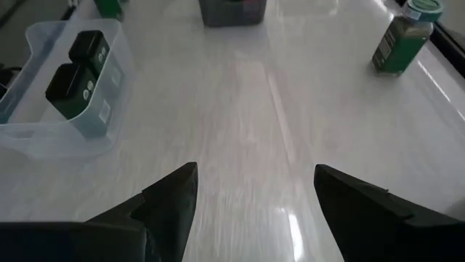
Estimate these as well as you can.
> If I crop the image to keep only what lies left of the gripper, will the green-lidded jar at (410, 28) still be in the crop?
no
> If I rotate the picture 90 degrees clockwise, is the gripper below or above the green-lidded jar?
above
